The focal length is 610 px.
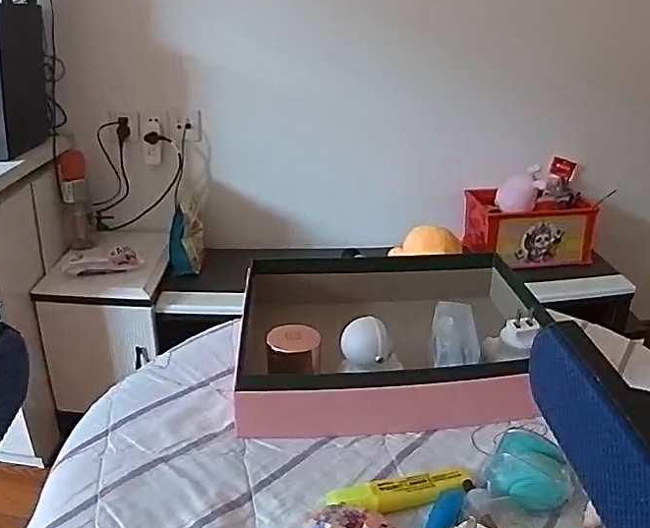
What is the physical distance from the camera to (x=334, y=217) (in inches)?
65.87

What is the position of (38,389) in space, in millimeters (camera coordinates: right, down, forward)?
(-679, 330, 1336)

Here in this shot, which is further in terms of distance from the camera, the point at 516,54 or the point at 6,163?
the point at 516,54

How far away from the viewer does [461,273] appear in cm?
68.1

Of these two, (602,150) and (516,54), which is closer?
(516,54)

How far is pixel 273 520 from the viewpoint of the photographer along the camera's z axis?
0.380m

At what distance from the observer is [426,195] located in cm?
166.8

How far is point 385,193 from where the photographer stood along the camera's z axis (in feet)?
5.439

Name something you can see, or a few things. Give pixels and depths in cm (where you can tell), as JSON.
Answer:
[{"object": "white plug", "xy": [520, 332], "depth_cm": 50.7}, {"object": "copper cylinder", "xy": [294, 350], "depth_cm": 49.2}, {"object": "white round gadget", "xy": [370, 342], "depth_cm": 48.9}, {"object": "yellow highlighter", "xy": [402, 490], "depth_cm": 39.5}, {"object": "clear case", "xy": [453, 335]}]

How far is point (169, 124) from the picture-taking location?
154.8 cm

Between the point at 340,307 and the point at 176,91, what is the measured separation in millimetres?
1068

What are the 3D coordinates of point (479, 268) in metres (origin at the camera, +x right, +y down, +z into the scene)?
(0.177, 0.009, 0.681)

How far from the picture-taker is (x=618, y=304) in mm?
1414

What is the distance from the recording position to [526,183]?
1.517m

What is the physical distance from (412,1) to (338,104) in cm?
34.3

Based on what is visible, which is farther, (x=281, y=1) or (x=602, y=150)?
(x=602, y=150)

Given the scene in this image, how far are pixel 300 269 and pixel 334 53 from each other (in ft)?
3.342

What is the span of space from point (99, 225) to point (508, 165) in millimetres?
1163
